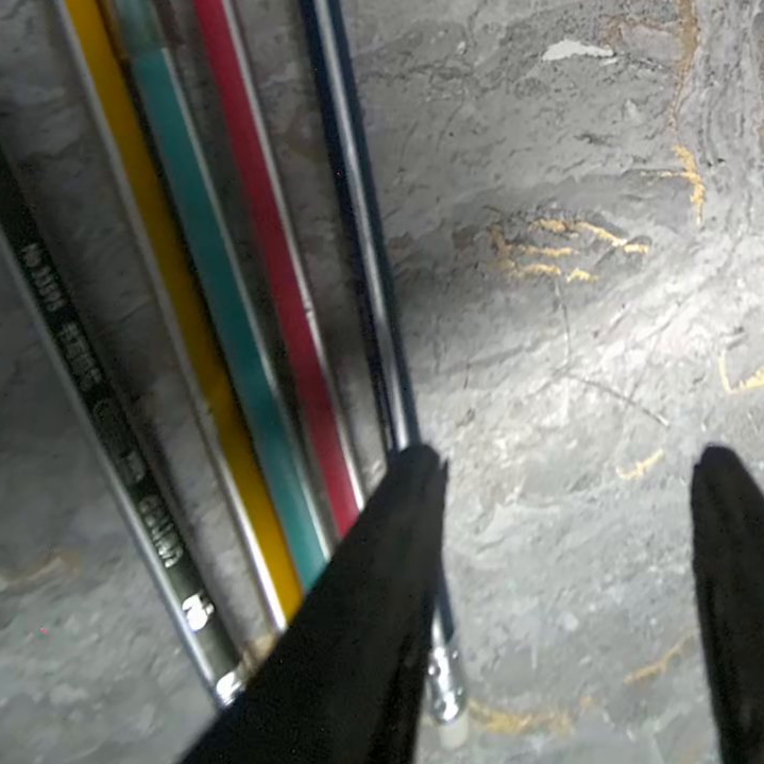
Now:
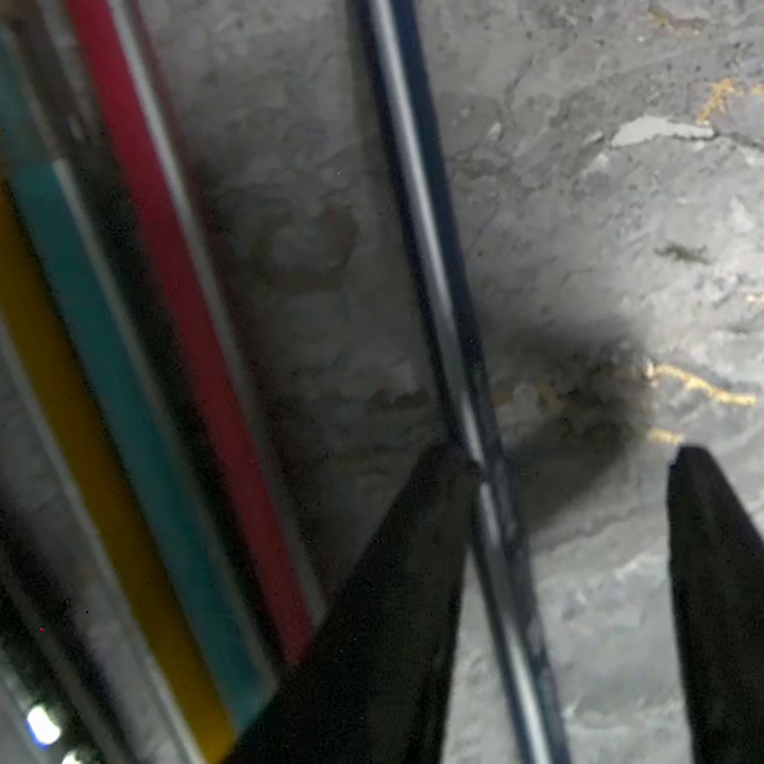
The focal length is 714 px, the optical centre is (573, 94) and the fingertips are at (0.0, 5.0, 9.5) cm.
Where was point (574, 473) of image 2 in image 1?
[517, 302]
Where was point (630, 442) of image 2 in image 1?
[559, 279]
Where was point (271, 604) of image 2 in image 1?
[303, 399]
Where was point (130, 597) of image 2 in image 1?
[198, 377]
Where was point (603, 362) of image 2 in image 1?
[538, 218]
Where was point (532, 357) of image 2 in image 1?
[488, 212]
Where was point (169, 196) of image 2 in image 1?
[240, 80]
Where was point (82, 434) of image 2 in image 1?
[171, 253]
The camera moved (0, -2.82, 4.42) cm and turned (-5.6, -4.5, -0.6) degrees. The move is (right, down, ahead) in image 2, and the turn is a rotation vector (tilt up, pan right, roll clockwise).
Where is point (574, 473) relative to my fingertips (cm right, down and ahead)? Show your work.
Same point in image 1: (517, 302)
Lens distortion: small
Without the rotation = (517, 302) rotated by (5.6, 4.5, 0.6) degrees = (572, 227)
Shift in y = 227 - 473 = -246 px
Pixels from centre = 227 - 94 = 133 px
Depth = (focal length * move down - pixels from centre * move ahead) / shift = (714 * (-2.82) - 133 * 4.42) / (-246) = (-2013.48 - 587.86) / (-246) = -2601.34 / (-246) = 10.6 cm
Right of the camera: about 0.0 cm
Down from the camera: about 5.3 cm
Offset = (right, down, depth) - fingertips = (0.0, 5.3, 10.6) - (0.0, 5.0, 9.5) = (0.0, 0.3, 1.1) cm
Is that point where the fingertips would close? maybe
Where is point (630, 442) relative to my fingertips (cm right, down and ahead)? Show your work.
Same point in image 1: (559, 279)
Lens distortion: small
Without the rotation = (559, 279) rotated by (5.6, 4.5, 0.6) degrees = (613, 206)
Shift in y = 206 - 442 = -236 px
Pixels from centre = 206 - 94 = 112 px
Depth = (focal length * move down - pixels from centre * move ahead) / shift = (714 * (-2.82) - 112 * 4.42) / (-236) = (-2013.48 - 495.04) / (-236) = -2508.52 / (-236) = 10.6 cm
Right of the camera: about 0.9 cm
Down from the camera: about 4.9 cm
Offset = (right, down, depth) - fingertips = (0.9, 4.9, 10.6) - (0.0, 5.0, 9.5) = (0.9, -0.1, 1.1) cm
Is that point where the fingertips would close? maybe
